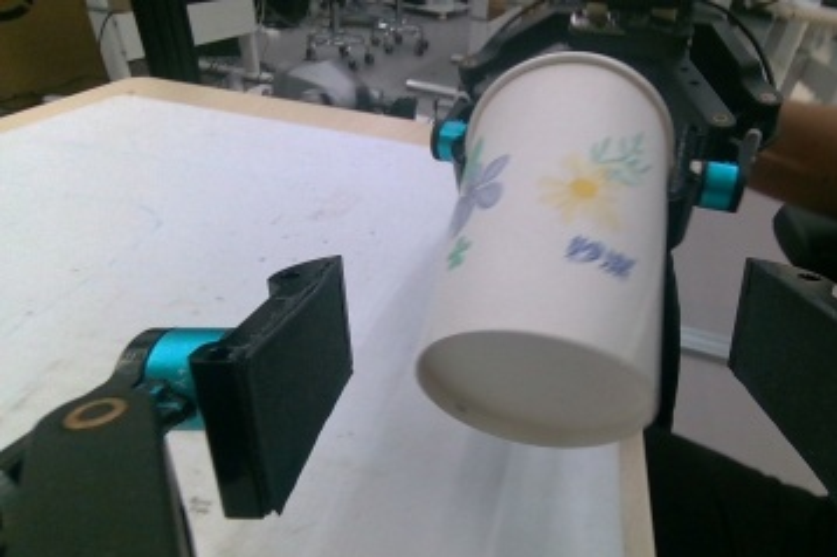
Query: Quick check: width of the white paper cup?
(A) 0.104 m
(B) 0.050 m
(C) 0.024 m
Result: (B) 0.050 m
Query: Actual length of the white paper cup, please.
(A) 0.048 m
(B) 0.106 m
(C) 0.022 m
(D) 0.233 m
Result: (B) 0.106 m
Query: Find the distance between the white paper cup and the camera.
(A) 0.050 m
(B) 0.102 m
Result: (B) 0.102 m
